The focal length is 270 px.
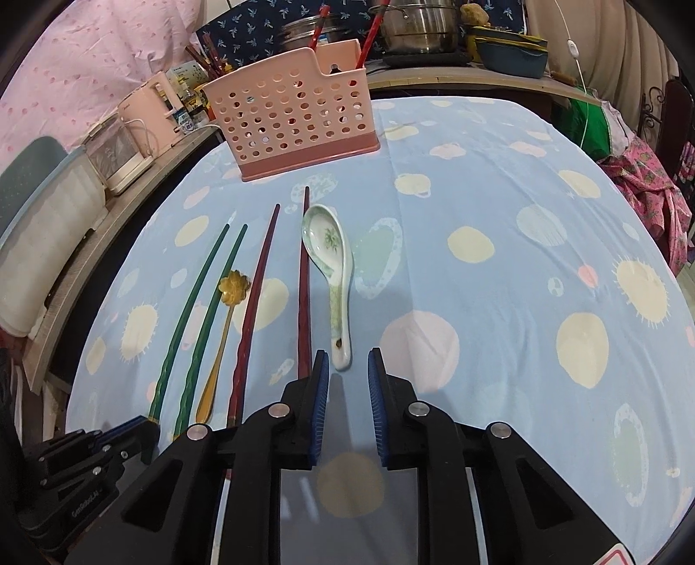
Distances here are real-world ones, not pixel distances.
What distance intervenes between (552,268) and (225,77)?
1.176ft

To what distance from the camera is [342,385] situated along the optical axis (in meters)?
0.141

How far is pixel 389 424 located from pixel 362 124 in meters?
0.309

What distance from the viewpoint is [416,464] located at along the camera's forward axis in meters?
0.066

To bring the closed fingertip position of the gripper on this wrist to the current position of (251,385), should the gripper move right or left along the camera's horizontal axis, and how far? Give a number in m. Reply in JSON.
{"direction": "left", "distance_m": 0.062}

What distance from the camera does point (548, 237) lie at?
16.3 cm

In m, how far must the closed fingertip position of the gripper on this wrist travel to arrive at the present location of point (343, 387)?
0.019

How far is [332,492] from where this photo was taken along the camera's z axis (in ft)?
0.351

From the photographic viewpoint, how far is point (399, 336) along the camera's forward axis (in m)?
0.150

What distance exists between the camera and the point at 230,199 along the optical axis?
0.298 m

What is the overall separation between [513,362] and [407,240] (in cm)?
11.2

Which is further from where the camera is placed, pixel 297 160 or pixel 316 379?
pixel 297 160

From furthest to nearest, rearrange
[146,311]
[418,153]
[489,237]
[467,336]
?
[418,153]
[146,311]
[489,237]
[467,336]

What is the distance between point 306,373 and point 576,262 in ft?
0.667

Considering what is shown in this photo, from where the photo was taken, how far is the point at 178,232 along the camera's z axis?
29.0 centimetres

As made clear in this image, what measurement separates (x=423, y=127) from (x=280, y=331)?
1.061 ft

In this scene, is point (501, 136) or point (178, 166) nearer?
point (501, 136)

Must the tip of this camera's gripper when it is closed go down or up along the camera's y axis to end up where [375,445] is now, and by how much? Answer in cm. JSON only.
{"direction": "down", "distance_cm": 3.9}

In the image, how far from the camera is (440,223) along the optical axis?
0.193 m

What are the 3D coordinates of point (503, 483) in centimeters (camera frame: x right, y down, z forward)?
(3.8, 4.7, 4.6)

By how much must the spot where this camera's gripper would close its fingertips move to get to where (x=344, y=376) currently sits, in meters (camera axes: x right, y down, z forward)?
(-0.004, 0.010, 0.015)

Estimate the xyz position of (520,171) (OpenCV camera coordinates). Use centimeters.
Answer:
(17.6, -12.4, 21.6)

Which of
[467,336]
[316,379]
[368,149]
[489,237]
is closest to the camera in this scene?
[316,379]

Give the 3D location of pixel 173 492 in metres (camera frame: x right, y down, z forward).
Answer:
(-0.048, 0.055, 0.046)

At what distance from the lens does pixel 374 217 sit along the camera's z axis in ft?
0.700

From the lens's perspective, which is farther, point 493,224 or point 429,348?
point 493,224

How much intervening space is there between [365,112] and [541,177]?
0.206 metres
